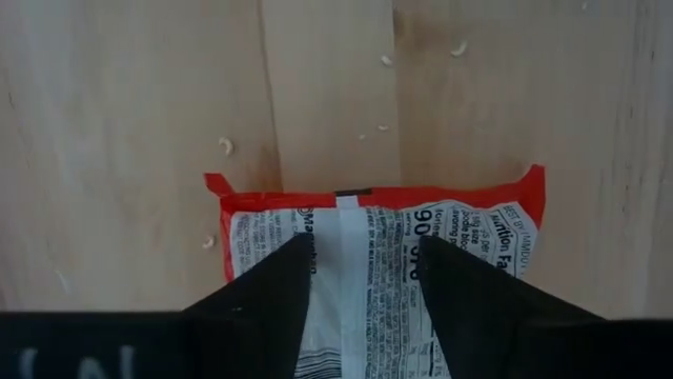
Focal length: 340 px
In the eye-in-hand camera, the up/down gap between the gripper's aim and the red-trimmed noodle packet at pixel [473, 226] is one centimetre up.
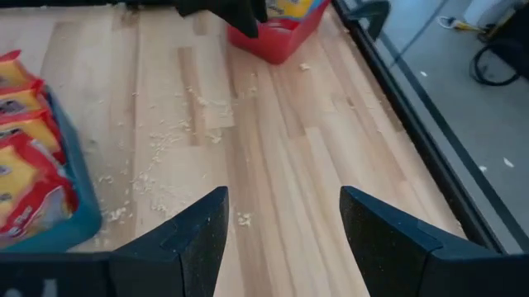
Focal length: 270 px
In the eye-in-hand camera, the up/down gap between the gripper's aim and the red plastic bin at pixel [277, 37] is seven centimetres up.
